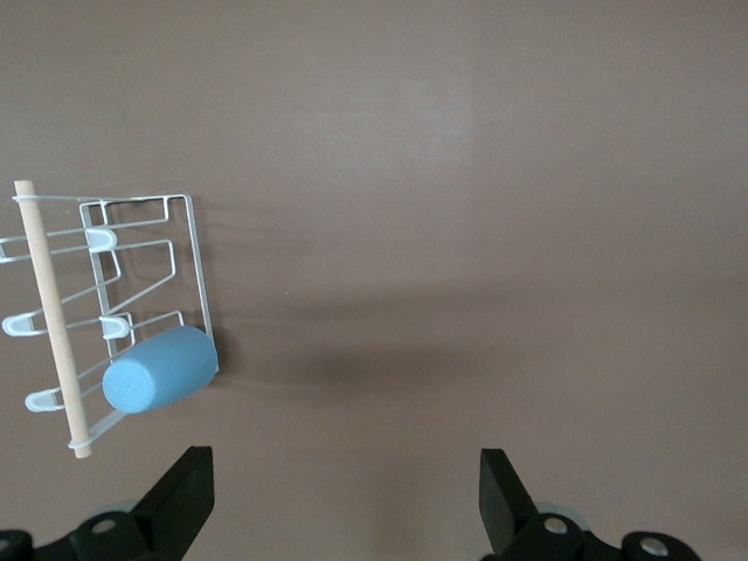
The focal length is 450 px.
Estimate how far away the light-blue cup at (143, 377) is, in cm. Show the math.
Physical span ≈ 12.4 cm
Opposite edges: (105, 396), (214, 345)
Span in the image = √((214 − 105)² + (396 − 345)²) = 120 px
Distance = focal length × physical span / span in the image = 450 × 12.4 / 120 = 46.5 cm
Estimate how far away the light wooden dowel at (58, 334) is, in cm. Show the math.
Physical span ≈ 23.5 cm
Opposite edges: (24, 182), (82, 442)
Span in the image = √((82 − 24)² + (442 − 182)²) = 266 px
Distance = focal length × physical span / span in the image = 450 × 23.5 / 266 = 39.8 cm
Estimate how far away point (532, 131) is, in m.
0.49
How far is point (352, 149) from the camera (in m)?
0.50
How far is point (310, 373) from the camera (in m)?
0.56
